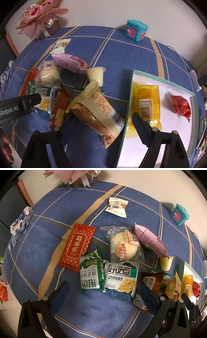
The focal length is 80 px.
the pink packet seen at 150,240 or the small white packet seen at 117,206 in front = pink packet
straight-line distance the red packet seen at 76,246 to the yellow jelly cup seen at 166,263 (inches) = 8.4
sensor-to-yellow jelly cup seen at 166,263 distance (inches) = 5.7
estimated depth of the blue plaid tablecloth seen at 42,242 (inches) = 6.9
sensor-to-green biscuit pack seen at 90,272 distance (inches) = 5.0
nearer the camera, the red packet seen at 76,246 or the white-and-green walnut cookie pack seen at 120,278 = white-and-green walnut cookie pack
